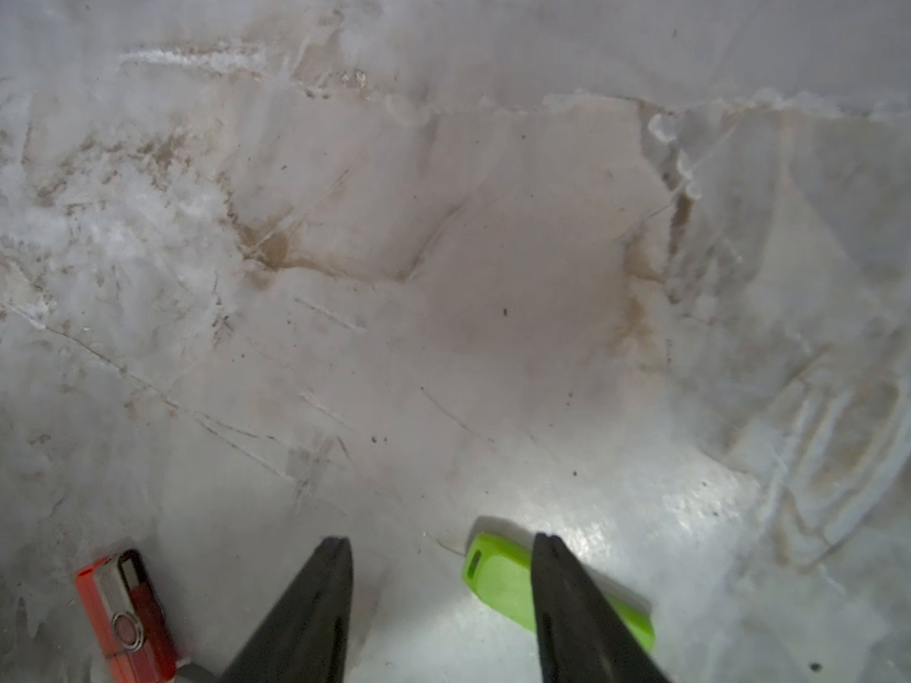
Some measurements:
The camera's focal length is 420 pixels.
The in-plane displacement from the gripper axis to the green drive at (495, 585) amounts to 16 millimetres right and 45 millimetres down.
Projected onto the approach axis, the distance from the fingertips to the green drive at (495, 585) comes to 24 millimetres.
